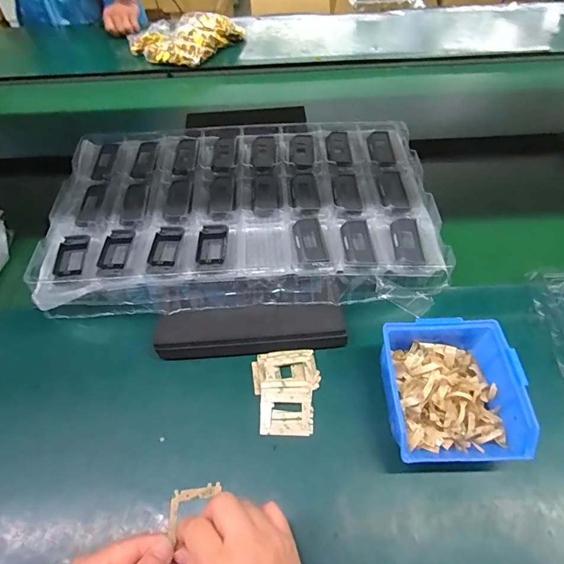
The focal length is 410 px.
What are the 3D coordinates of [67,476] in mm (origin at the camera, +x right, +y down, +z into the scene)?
(-219, 199, 416)

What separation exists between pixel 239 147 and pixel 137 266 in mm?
253

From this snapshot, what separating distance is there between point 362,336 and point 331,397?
0.281 ft

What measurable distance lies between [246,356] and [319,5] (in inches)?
66.12

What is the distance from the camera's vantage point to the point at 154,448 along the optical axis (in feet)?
1.384

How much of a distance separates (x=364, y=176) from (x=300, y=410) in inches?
13.77

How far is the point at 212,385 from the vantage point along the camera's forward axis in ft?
1.503

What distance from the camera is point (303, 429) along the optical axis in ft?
1.411

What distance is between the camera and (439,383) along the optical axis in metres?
0.402

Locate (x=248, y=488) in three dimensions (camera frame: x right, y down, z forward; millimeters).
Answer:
(-33, 204, 402)

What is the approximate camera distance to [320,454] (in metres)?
0.417

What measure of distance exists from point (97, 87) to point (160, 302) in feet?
2.280

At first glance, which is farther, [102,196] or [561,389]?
[102,196]

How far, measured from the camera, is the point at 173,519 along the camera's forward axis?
0.315 m

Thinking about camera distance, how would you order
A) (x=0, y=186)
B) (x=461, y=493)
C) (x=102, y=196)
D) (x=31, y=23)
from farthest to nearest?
(x=31, y=23)
(x=0, y=186)
(x=102, y=196)
(x=461, y=493)

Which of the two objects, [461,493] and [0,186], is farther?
[0,186]

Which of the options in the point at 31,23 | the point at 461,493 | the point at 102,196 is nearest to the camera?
the point at 461,493

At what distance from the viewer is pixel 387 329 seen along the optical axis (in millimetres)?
427

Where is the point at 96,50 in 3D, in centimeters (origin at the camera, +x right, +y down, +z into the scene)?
(-53.6, -66.9, 117.6)

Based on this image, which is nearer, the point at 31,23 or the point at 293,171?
the point at 293,171

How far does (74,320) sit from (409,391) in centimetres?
41.3

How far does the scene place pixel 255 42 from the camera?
3.373 ft

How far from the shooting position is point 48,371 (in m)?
0.480
